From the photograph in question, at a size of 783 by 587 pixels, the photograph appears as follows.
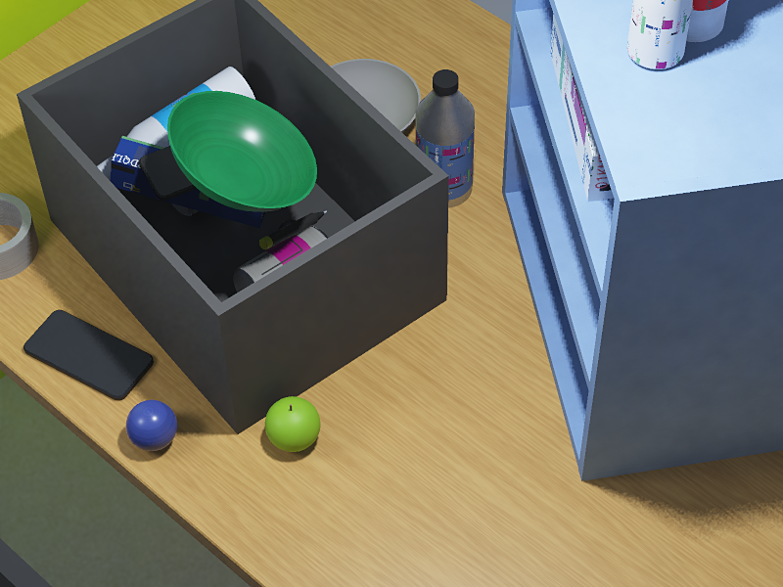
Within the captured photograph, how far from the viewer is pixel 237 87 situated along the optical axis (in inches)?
79.44

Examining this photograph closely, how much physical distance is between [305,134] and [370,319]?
0.276 meters

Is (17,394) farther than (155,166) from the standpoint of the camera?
Yes

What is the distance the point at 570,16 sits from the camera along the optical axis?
1.613 m

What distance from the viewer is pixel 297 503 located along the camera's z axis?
1.826m

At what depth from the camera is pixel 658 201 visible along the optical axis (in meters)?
1.478

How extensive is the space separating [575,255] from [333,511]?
0.378m

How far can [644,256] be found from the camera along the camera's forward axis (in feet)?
5.047

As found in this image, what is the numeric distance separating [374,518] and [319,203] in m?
0.447

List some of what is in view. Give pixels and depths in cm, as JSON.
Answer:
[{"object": "marker", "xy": [290, 230], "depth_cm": 194.3}, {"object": "bowl", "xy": [241, 152], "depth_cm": 191.4}]

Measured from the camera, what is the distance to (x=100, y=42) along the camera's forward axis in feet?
7.433

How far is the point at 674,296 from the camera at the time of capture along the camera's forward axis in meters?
1.595

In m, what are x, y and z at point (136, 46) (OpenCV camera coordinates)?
(-0.295, -0.286, 1.959)

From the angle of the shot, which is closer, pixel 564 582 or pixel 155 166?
pixel 564 582

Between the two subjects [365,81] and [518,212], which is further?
[365,81]

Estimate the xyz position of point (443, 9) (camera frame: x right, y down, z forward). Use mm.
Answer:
(71, -385, 2294)

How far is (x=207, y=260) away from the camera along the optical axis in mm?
2030

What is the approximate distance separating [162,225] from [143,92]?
16.5 cm
